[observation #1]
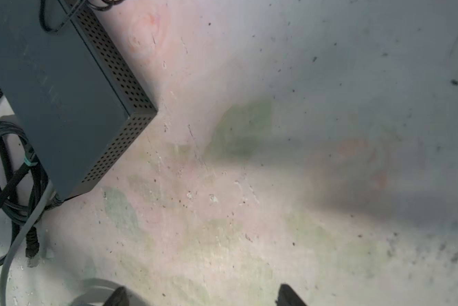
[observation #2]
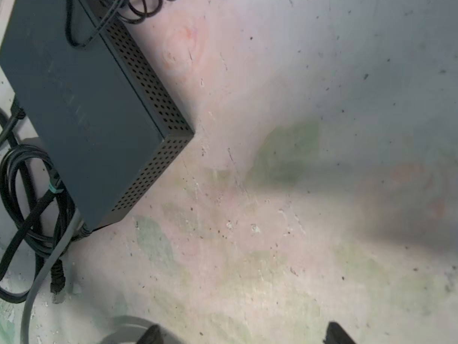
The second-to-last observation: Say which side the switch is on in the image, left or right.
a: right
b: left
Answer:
b: left
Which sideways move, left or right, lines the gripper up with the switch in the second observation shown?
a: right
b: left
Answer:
b: left
